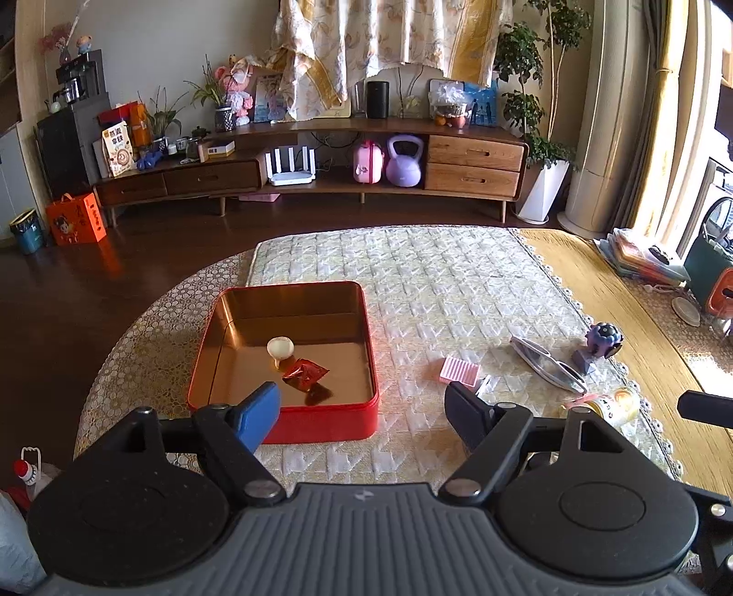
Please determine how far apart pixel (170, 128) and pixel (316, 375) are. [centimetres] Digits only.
208.5
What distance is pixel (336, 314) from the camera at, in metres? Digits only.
0.444
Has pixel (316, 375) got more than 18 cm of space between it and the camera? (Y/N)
Y
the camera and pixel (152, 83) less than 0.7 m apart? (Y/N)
N
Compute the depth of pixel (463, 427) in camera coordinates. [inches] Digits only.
4.4
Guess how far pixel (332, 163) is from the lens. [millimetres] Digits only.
1844
